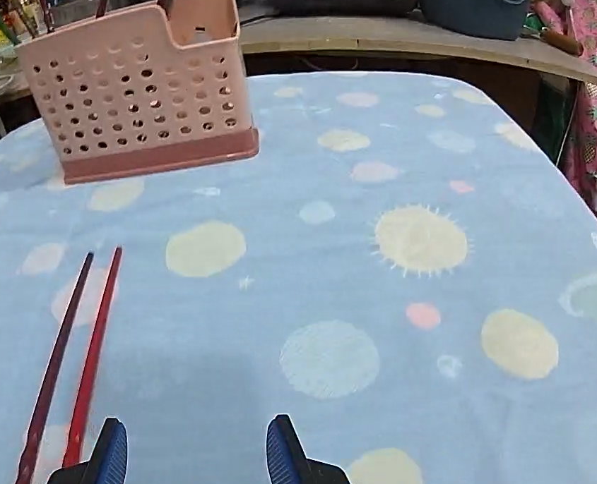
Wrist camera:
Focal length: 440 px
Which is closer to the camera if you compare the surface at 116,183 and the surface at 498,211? The surface at 498,211
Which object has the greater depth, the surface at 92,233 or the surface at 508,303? The surface at 92,233
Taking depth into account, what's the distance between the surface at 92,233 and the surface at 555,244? Approximately 33.7 centimeters
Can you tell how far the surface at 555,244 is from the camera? Approximately 27.3 centimeters
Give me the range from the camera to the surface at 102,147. Approximately 35.6 centimeters
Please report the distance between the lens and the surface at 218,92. Approximately 34.0 centimeters
